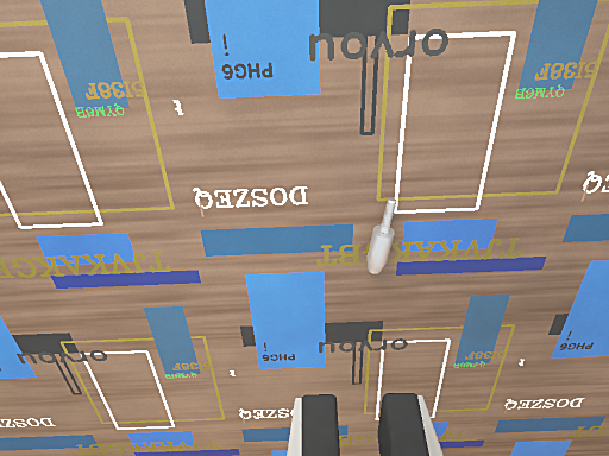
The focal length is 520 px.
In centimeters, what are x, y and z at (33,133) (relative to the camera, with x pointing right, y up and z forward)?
(-10.8, 3.8, 21.0)

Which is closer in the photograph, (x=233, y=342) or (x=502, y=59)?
(x=502, y=59)

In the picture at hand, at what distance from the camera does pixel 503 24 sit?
18.6 centimetres

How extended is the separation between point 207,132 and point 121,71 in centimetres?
3.8

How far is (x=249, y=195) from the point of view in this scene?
0.230m

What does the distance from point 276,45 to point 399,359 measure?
19.5cm

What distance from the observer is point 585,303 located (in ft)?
0.912

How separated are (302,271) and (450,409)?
156 millimetres

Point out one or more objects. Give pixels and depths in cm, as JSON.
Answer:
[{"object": "plug", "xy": [381, 240], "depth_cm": 23.6}]

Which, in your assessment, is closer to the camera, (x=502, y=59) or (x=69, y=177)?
(x=502, y=59)

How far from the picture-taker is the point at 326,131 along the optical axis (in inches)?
8.33

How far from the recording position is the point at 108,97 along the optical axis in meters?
0.201

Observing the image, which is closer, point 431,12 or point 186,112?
point 431,12

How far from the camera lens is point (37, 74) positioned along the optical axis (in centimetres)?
19.5

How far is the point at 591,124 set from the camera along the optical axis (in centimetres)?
21.2

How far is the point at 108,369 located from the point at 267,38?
0.217 meters

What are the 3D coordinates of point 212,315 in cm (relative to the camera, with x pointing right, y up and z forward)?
(-4.9, -4.7, 27.9)

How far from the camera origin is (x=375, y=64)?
0.638ft
